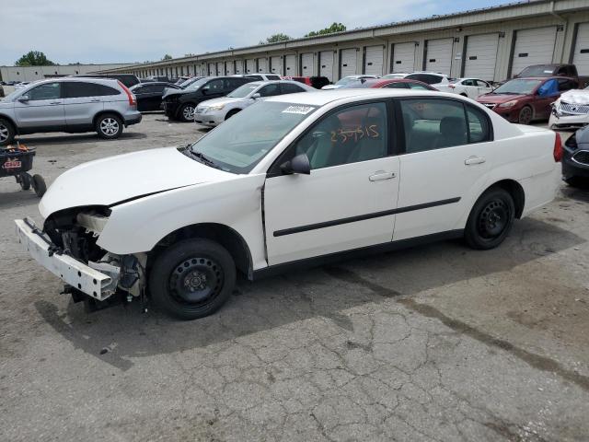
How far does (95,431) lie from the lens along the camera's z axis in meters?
2.47

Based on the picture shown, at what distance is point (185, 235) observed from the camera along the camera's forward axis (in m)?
3.51

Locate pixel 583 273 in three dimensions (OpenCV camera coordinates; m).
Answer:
(2.72, 0.50, 4.43)

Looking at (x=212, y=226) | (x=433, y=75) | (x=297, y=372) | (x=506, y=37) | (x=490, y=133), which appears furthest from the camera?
(x=506, y=37)

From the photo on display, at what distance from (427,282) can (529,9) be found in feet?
74.5

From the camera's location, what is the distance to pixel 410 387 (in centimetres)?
281

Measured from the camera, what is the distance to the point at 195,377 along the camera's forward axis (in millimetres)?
2922

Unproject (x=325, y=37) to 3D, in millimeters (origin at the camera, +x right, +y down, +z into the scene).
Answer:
(2342, -13949, 35656)

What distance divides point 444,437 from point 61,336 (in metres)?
2.63

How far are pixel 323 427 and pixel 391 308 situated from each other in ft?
4.84

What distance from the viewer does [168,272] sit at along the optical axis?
336 cm

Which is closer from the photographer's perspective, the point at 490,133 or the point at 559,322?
the point at 559,322

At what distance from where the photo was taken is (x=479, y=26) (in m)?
25.2

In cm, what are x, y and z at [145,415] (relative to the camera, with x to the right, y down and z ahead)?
(-82, 107, 259)

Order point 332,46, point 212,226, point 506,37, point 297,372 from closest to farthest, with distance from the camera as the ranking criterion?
point 297,372 < point 212,226 < point 506,37 < point 332,46

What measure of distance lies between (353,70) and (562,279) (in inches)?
1272

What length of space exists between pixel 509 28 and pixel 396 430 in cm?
2618

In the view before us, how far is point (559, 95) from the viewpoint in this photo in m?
14.7

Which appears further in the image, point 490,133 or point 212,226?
point 490,133

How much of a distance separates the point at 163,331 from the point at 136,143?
1053 cm

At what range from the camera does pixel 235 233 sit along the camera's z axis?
139 inches

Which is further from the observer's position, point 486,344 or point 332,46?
point 332,46

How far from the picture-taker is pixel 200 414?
8.54 ft
